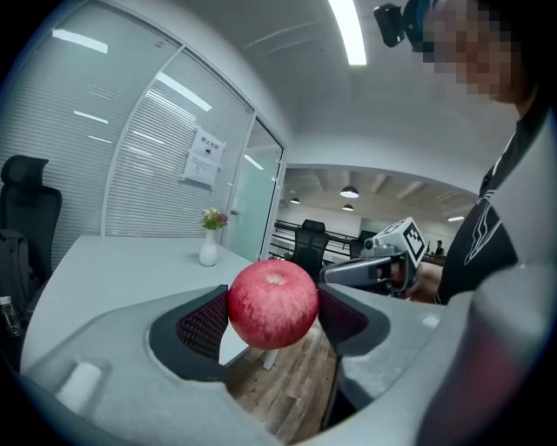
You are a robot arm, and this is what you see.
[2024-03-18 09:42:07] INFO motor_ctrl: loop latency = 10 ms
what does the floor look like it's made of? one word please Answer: wood
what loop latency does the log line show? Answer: the log line shows a loop latency of 10 ms.
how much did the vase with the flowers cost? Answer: i can't tell the vase's price from a photo.
What depth would a depth sensor at the camera report for point (222, 247)? A rough figure will do. Tell me briefly. Answer: The depth is 1016 millimeters.
Depth-wise, which is further back, point (164, 211) or point (349, 156)? Tell me briefly. Answer: Point (349, 156) is the farther one.
Please report the distance between the lens and the apple at (273, 303). A rough figure will do. Tell me briefly. Answer: Maybe 67 millimeters.
Tell me the distance from the camera to point (256, 300). A rough figure will do. Tell me briefly. Answer: About 69 millimeters from the camera.
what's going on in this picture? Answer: a gripper is holding a round red fruit in an office with a white table, glass partitions and a person standing on the right.
